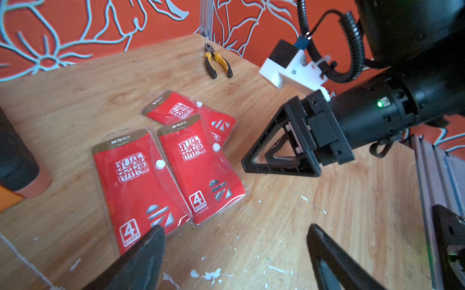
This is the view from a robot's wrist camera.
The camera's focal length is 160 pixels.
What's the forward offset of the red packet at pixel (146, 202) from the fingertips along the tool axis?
about 0.085 m
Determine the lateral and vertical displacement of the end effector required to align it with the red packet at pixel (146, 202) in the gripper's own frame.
left by 0.110 m; down by 0.068 m
